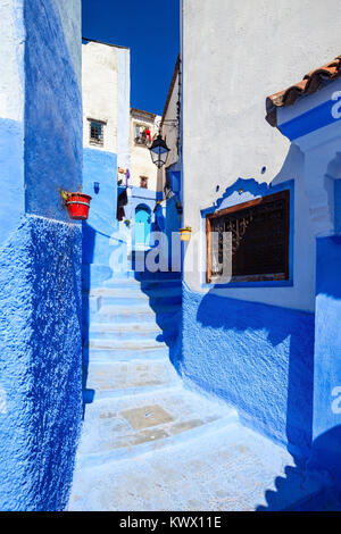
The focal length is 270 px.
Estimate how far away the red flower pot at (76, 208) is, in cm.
271.3
